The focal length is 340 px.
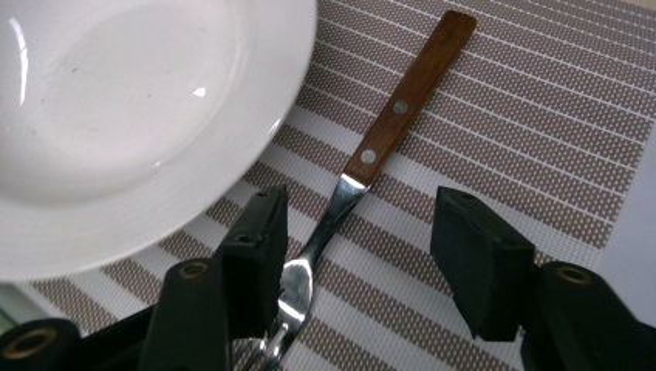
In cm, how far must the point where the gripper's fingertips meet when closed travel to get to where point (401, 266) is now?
4.4

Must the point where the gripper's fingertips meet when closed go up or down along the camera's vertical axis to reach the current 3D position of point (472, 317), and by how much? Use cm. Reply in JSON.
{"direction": "down", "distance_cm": 2.5}

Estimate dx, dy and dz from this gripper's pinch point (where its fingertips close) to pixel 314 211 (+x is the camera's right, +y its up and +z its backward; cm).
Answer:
(-1.4, -0.5, -3.8)

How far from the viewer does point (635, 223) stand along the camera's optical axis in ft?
0.440

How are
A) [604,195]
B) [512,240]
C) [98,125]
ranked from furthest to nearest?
[98,125] > [604,195] > [512,240]

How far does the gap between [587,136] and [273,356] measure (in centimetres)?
16.3

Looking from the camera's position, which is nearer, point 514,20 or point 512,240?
point 512,240

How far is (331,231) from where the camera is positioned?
144 mm

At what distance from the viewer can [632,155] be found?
0.142 metres

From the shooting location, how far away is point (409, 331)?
132mm

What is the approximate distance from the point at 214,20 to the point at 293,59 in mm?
71

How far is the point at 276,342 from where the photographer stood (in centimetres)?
13.6

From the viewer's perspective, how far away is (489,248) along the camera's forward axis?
2.78 inches

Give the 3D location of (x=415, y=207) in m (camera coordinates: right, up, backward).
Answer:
(0.038, -0.010, -0.146)

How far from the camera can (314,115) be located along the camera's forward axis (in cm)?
16.5

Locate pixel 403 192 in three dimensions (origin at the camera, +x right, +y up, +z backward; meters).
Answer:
(0.033, -0.003, -0.149)

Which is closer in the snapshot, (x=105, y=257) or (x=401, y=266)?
(x=105, y=257)

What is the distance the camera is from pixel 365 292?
138mm

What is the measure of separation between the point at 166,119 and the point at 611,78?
0.211 m

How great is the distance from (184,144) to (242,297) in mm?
106

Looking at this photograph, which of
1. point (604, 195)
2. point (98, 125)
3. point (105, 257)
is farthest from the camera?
point (98, 125)

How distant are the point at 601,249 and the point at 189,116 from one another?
18.8cm

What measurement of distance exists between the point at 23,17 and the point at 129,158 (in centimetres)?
10.9

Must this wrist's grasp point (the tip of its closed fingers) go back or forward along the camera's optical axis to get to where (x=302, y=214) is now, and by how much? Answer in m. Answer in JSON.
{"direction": "forward", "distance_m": 0.039}

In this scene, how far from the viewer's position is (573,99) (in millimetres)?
152

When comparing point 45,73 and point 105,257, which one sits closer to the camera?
point 105,257

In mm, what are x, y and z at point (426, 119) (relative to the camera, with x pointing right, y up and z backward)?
(46, 31, -158)
